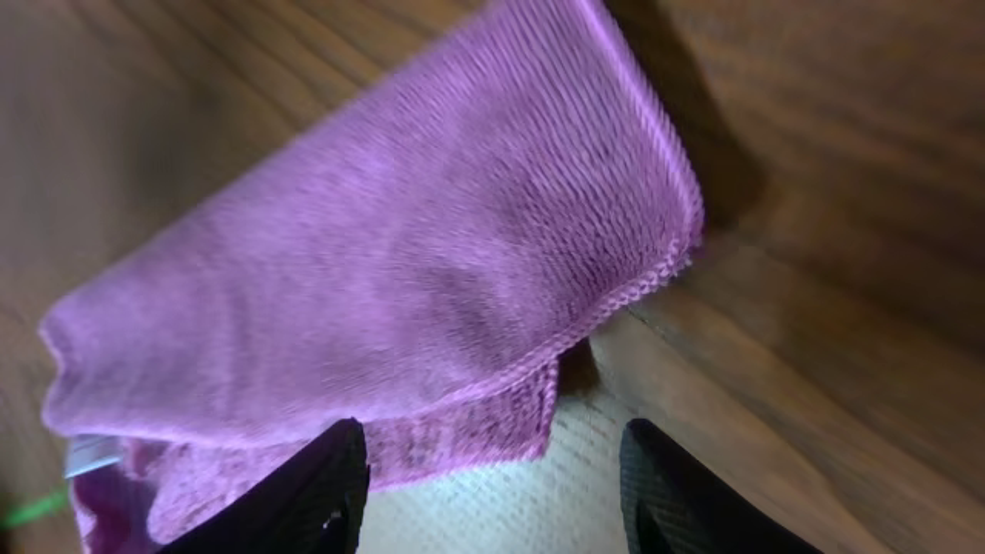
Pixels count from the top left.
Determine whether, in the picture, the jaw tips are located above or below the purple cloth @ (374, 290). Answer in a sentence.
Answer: In the picture, the jaw tips are below the purple cloth @ (374, 290).
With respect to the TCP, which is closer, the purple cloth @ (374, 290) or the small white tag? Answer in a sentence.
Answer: Weighing the purple cloth against the small white tag, the one closer to the hand is the purple cloth.
